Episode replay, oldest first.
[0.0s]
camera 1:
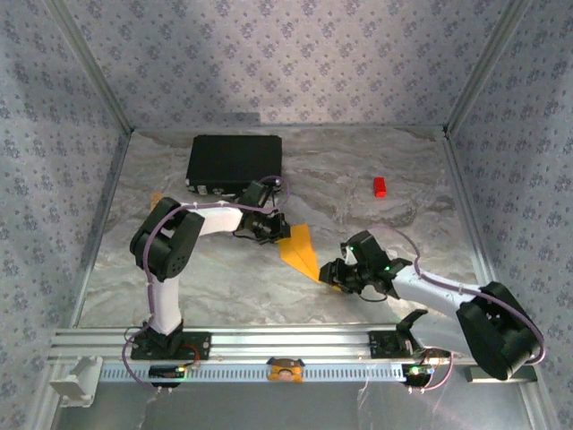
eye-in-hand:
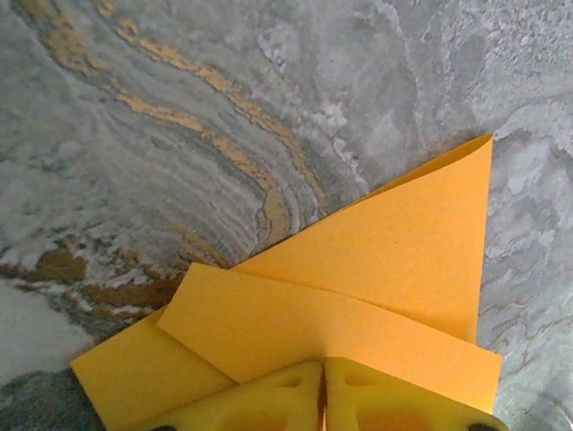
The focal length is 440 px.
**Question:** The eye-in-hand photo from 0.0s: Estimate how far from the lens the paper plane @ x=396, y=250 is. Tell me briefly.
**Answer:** I'd say 9.6 cm.

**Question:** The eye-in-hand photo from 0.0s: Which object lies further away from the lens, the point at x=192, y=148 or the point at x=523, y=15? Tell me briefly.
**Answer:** The point at x=523, y=15 is further away.

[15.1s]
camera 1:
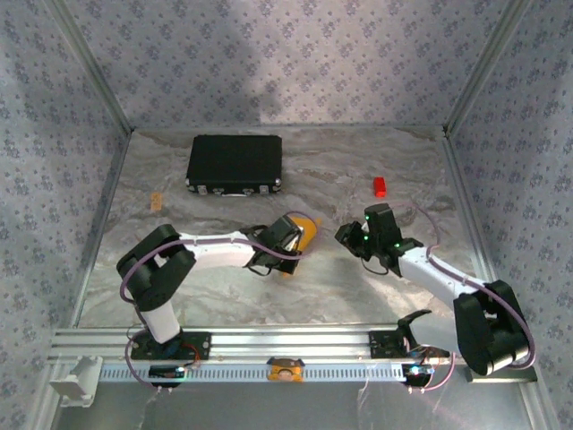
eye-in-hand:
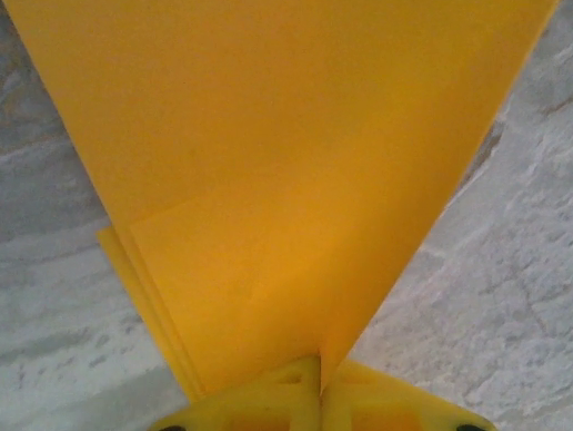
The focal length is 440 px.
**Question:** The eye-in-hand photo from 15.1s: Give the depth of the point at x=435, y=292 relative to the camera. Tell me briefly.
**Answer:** 9.9 cm from the camera.

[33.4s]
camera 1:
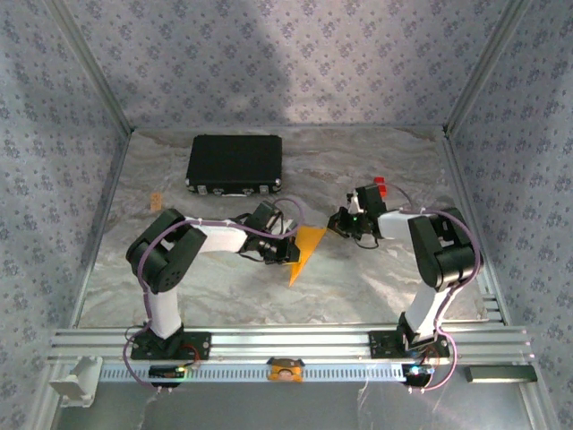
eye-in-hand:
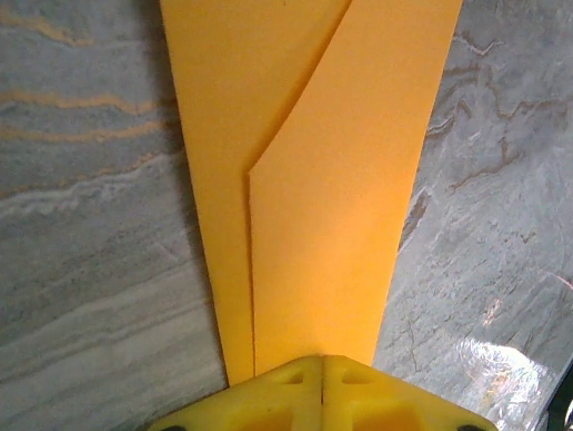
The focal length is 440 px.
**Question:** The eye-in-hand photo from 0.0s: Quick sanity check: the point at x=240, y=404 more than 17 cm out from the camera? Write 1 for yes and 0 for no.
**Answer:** 0

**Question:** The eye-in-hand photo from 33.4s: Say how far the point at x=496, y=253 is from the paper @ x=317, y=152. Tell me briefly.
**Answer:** roughly 10.1 cm

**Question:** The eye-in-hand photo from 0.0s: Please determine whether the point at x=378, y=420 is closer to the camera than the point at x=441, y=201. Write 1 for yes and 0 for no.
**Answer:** 1

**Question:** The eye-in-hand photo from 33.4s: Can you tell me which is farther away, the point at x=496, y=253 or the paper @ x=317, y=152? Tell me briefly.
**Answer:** The more distant is the point at x=496, y=253.

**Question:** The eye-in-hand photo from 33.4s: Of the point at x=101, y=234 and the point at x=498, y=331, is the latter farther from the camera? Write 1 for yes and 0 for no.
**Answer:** 1

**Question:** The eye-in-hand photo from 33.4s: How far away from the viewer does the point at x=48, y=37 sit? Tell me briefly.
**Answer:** 4.8 cm or so.

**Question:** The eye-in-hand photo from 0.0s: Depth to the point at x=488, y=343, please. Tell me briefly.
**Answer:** About 14.9 cm.

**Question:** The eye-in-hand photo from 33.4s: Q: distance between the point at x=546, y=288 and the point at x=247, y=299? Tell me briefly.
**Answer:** Looks like 18.4 cm.

